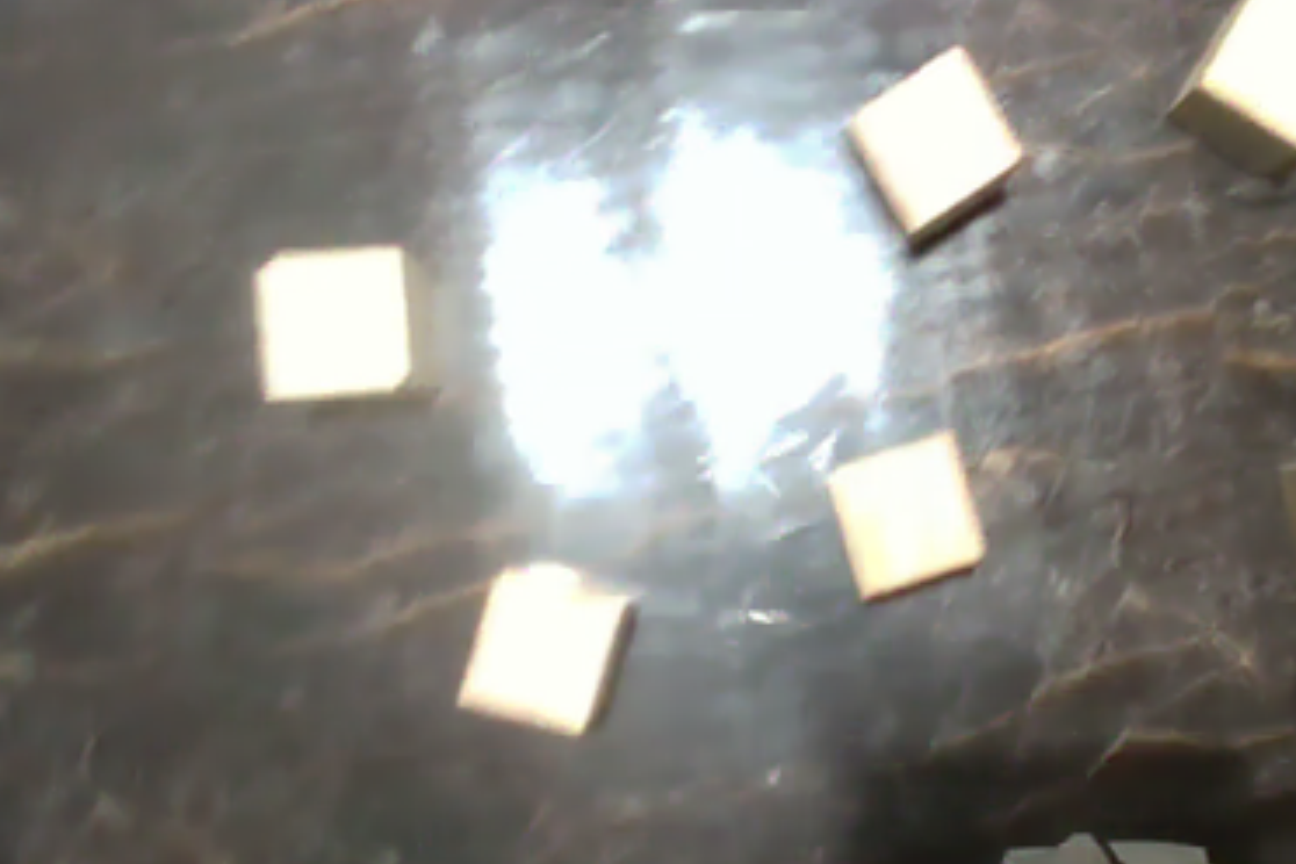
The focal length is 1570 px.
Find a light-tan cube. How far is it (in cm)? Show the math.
Position in the image: (346, 329)
Endpoints: (258, 329), (428, 318)
Span in pixels = sqrt((428 - 258)^2 + (329 - 318)^2) = 170 px
Physical span ≈ 3.8 cm
Depth = focal length * physical span / span in pixels = 1570 * 3.8 / 170 = 35.1 cm
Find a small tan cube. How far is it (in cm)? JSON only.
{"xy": [1290, 43], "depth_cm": 36.5}
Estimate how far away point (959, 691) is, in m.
0.40
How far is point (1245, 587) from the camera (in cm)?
39.6
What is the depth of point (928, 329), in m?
0.39
